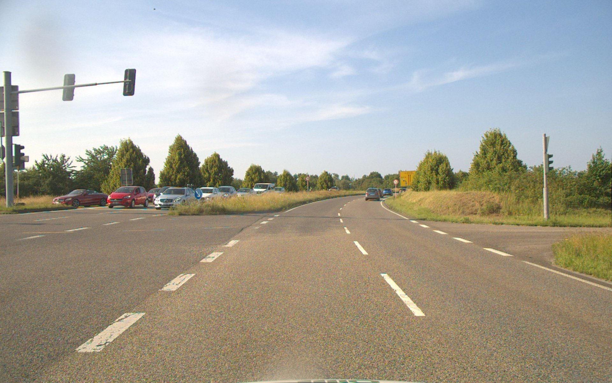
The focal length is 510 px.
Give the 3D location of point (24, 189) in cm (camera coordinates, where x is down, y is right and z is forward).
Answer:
(17, -3666, 6580)

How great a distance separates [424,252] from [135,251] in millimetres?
7017

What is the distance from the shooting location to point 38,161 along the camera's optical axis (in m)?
73.6

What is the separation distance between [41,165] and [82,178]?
18.7ft

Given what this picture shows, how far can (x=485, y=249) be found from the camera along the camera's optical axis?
13.9 meters

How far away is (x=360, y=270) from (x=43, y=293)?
5.36m

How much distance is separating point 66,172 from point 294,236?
70.5 meters

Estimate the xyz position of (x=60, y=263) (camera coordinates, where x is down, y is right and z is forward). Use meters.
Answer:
(1.41, -4.94, 10.16)

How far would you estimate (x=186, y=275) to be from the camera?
904cm

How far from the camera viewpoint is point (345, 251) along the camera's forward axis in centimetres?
1277

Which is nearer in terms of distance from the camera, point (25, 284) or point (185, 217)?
point (25, 284)

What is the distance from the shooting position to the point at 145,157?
68.5 m

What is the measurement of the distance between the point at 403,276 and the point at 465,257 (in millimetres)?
3629

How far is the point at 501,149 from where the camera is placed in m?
44.6

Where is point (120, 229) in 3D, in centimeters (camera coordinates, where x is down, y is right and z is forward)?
(139, -686, 1855)

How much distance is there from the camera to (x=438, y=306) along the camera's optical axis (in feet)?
22.4

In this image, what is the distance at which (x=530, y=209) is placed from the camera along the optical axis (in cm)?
2822

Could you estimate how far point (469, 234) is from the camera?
18.6 meters

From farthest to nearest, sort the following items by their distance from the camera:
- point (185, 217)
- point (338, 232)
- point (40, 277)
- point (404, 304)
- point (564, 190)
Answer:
1. point (564, 190)
2. point (185, 217)
3. point (338, 232)
4. point (40, 277)
5. point (404, 304)

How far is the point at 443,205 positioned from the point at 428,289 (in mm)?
25969

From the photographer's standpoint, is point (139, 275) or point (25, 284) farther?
point (139, 275)

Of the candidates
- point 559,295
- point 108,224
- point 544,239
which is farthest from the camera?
point 108,224
